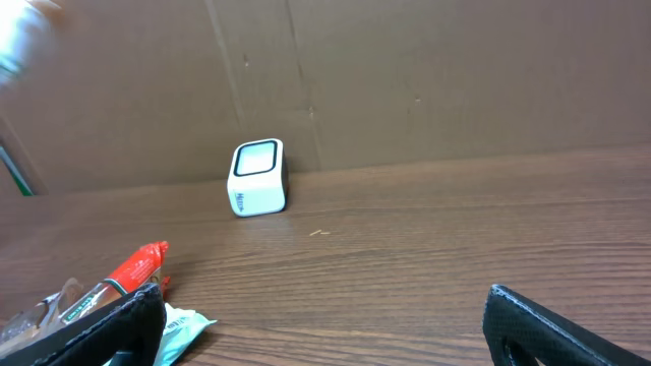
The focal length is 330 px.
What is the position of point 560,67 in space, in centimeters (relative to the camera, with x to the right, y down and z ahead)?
(36.3, -17.3, 49.7)

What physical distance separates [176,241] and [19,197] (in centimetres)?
70.0

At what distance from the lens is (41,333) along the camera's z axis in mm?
307

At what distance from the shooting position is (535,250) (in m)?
0.352

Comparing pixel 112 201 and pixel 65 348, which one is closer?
pixel 65 348

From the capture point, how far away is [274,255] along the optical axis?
0.433 m

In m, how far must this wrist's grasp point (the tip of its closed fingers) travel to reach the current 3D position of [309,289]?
0.282

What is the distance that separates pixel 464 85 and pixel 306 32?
27.7 cm

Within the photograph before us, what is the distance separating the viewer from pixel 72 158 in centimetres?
80.9

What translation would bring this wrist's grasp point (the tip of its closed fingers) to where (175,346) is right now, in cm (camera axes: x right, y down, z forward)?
(-13.3, 11.5, 20.3)

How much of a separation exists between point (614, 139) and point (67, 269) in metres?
0.881

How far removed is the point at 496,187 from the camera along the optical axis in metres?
0.480

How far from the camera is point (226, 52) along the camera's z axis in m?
0.602

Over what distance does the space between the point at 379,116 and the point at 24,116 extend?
84.2 centimetres

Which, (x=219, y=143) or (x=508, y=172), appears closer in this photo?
(x=508, y=172)

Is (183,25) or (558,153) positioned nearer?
(558,153)

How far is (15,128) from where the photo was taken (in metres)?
0.811

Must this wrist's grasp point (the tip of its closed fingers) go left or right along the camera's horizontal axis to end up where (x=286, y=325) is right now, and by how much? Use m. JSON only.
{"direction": "left", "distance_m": 0.035}

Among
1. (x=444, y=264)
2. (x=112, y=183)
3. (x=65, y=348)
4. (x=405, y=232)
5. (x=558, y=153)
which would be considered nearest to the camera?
(x=65, y=348)

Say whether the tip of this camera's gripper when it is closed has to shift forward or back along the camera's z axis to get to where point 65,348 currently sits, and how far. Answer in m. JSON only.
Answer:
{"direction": "back", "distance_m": 0.034}

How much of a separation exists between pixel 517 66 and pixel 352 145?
0.296 meters

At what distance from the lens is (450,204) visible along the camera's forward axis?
46.4 centimetres

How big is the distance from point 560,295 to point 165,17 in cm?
71.0

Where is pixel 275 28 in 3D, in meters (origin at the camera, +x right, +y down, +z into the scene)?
(-0.081, -0.262, 0.565)

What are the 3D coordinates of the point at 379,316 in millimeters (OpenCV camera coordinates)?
(55, 129, 314)

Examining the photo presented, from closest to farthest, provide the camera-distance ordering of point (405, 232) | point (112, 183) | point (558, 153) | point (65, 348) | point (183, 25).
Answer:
point (65, 348) → point (405, 232) → point (558, 153) → point (183, 25) → point (112, 183)

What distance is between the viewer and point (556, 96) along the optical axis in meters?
0.515
